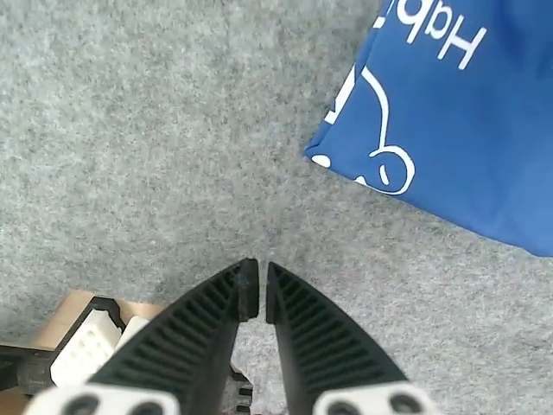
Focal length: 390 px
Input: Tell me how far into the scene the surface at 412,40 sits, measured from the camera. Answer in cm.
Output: 17.1 cm
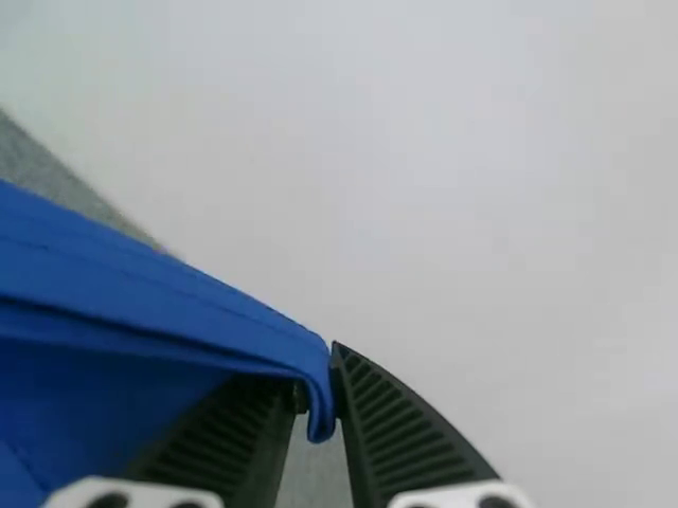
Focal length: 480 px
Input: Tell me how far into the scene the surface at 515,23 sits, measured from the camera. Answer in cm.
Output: 31.6 cm
